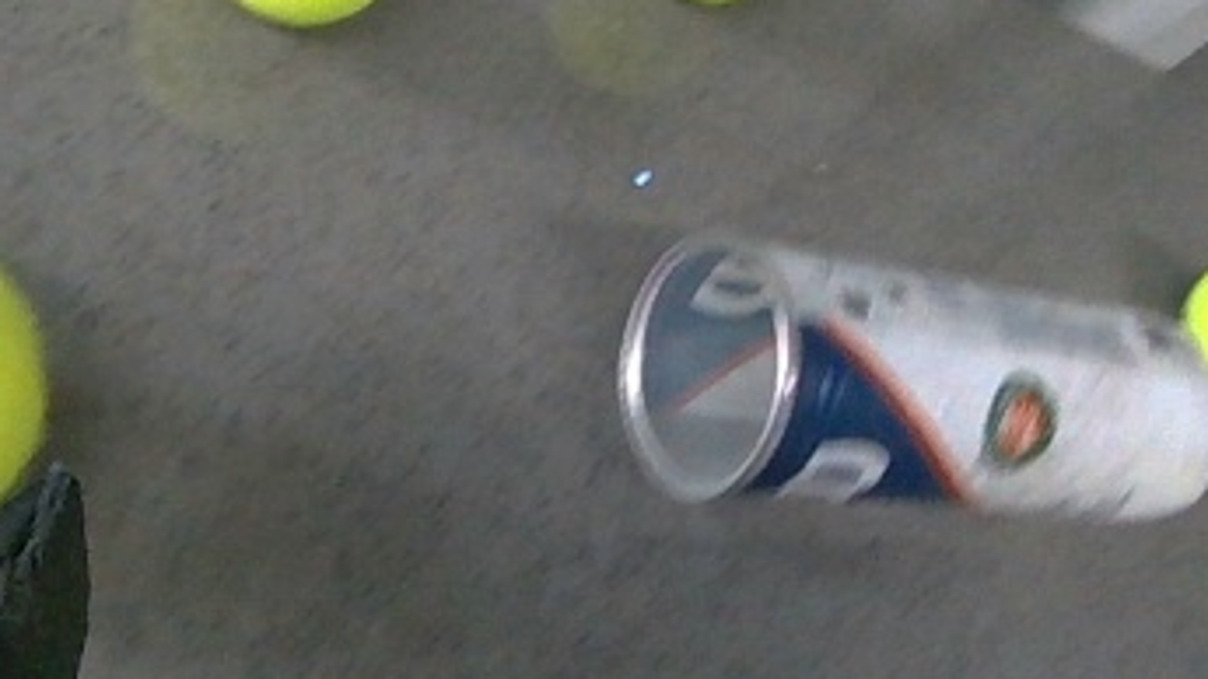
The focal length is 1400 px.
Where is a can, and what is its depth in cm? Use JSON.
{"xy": [786, 372], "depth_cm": 34.1}
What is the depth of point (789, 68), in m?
0.581
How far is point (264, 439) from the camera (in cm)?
35.8
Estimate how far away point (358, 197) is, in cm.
41.8
